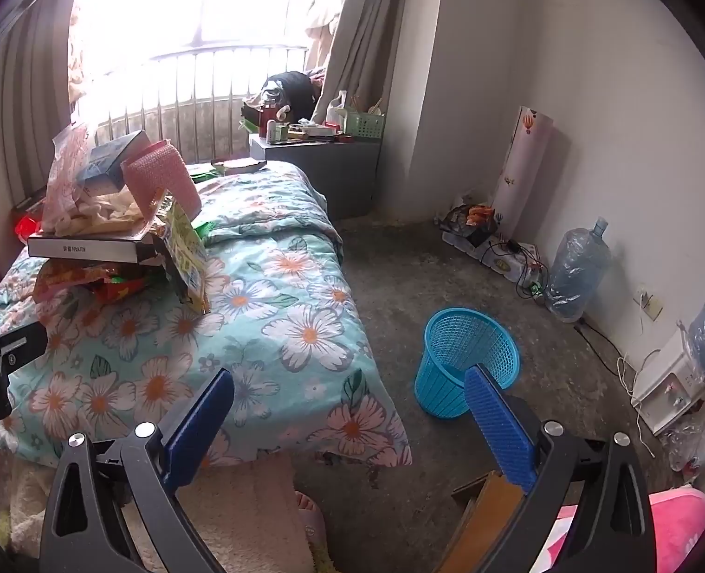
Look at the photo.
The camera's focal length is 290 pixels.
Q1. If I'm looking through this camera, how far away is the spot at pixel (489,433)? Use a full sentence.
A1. Judging by eye, the spot at pixel (489,433) is 8 cm from the camera.

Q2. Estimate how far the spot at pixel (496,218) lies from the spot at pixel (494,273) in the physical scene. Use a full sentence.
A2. Going straight from the spot at pixel (494,273) to the spot at pixel (496,218) covers 30 cm.

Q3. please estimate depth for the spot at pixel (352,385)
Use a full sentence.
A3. From where the picture was taken, the spot at pixel (352,385) is about 22 cm away.

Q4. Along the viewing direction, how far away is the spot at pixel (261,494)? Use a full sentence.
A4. The distance from the camera to the spot at pixel (261,494) is 19 cm.

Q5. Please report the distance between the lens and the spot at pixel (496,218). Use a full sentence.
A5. The spot at pixel (496,218) sits 133 cm from the camera.

